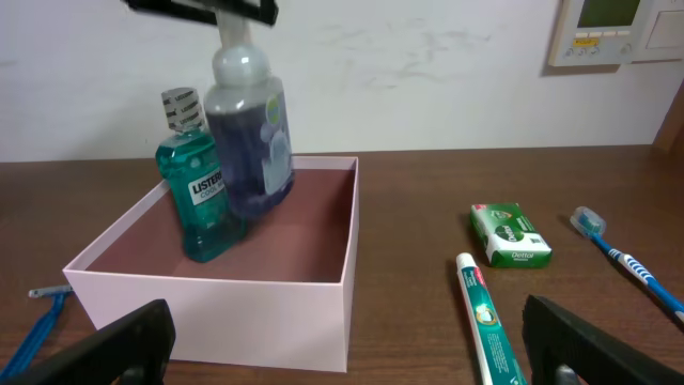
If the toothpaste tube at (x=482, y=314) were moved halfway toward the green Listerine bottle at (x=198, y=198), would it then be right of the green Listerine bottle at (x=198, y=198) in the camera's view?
yes

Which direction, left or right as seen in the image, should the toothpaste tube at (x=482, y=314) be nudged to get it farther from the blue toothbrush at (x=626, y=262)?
left

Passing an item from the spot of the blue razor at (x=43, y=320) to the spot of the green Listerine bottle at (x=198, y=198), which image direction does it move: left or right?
right

